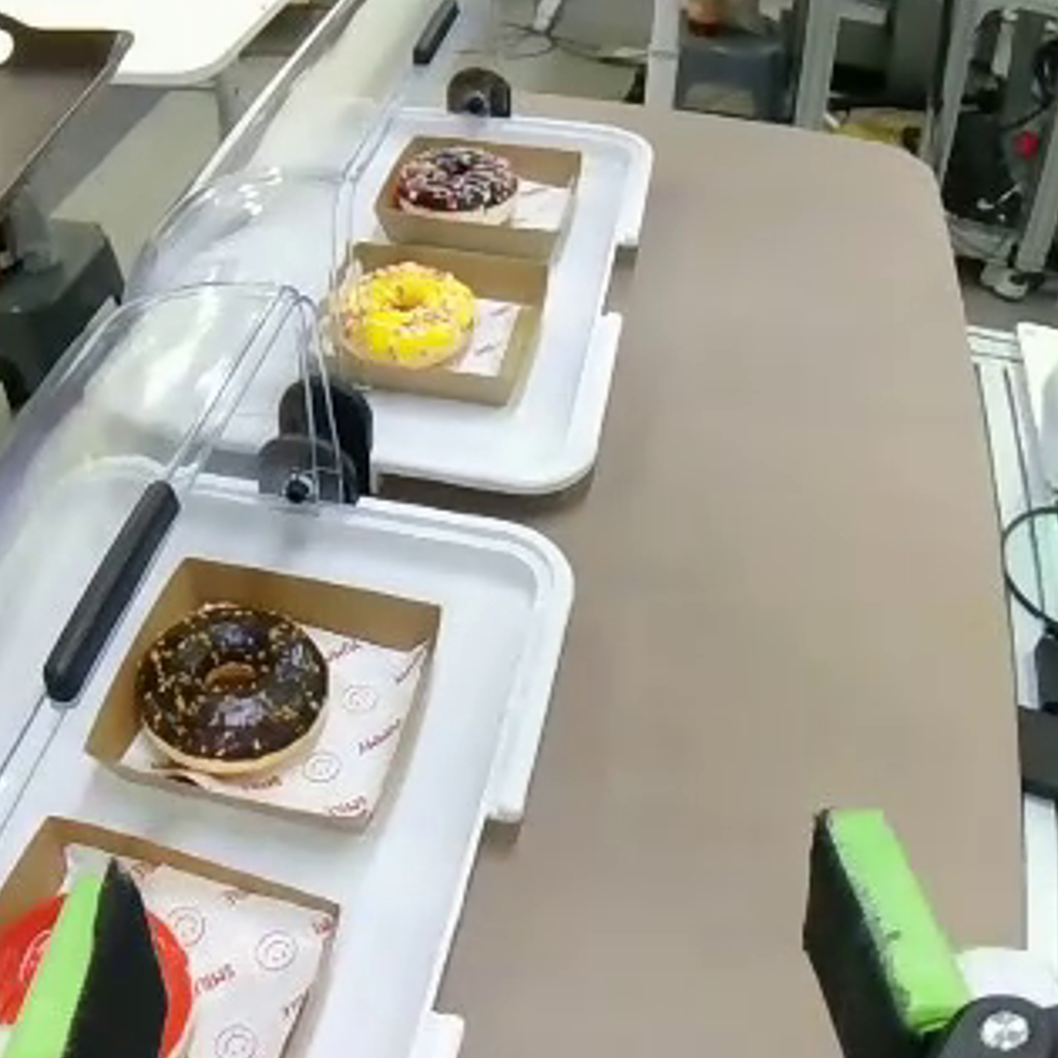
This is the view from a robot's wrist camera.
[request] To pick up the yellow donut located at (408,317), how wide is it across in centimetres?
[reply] 8.7 centimetres
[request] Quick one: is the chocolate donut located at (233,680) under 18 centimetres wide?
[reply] Yes
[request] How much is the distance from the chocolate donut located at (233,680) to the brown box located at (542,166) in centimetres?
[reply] 55.8 centimetres
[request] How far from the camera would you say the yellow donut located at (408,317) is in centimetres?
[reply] 76.6 centimetres
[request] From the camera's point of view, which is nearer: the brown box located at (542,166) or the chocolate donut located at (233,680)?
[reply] The chocolate donut
